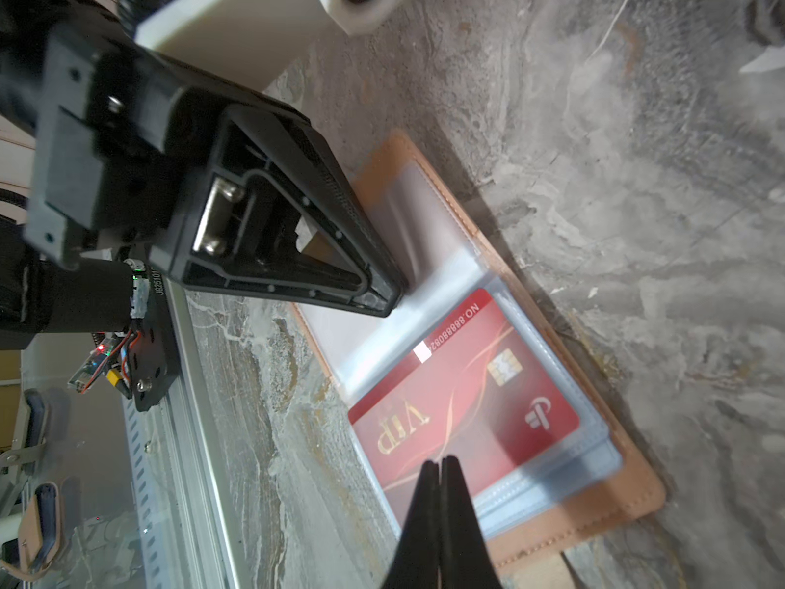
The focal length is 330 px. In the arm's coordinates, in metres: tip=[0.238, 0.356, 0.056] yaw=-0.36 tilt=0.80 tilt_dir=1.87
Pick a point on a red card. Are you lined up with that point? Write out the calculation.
Red card: pixel (469, 399)
Where the gripper would land if lowered straight down: (474, 449)
Error right in the image ≈ -0.002 m
Error up in the image ≈ 0.016 m
Image right, in the arm's axes = (cos(yaw), sin(yaw)) = (cos(-0.36), sin(-0.36)) = (0.936, -0.352)
Image up, in the arm's axes = (-sin(yaw), cos(yaw)) = (0.352, 0.936)
Move = error right × image right + error up × image up = -0.002 × (0.936, -0.352) + 0.016 × (0.352, 0.936) = (0.004, 0.016) m
Target = tip + move = (0.238, 0.356) + (0.004, 0.016) = (0.242, 0.372) m
Length of the move = √(0.004² + 0.016²) = 0.016 m
Lined up (within 0.02 m)? 0.016 < 0.02, so yes
